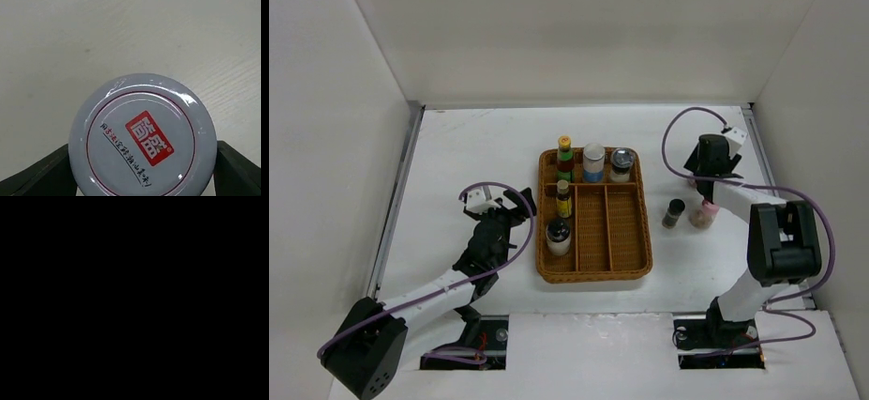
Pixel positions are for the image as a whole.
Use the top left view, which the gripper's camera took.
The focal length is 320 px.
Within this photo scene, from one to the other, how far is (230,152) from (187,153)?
0.67 inches

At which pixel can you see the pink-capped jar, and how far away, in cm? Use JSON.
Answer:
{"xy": [139, 115], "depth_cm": 12.8}

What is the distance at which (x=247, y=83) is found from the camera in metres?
0.24

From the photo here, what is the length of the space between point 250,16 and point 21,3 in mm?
200

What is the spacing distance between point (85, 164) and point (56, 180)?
1.6 centimetres

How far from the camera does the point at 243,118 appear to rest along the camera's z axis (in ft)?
0.77

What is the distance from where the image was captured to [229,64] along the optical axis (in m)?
0.25

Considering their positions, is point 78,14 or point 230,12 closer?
point 230,12

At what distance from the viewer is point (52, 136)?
258 mm

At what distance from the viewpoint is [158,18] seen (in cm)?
26.7

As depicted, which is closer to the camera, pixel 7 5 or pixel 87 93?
pixel 87 93

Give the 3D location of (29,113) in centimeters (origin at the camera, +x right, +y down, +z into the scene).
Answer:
(-8.2, 1.3, 26.6)

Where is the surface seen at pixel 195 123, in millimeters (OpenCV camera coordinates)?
(26, 10, 125)

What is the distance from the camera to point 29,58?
0.28 m

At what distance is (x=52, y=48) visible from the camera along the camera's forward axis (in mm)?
276

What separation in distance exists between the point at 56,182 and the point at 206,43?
0.18 meters

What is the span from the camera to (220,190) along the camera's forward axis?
0.417 ft

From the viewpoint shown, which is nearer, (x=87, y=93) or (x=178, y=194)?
(x=178, y=194)
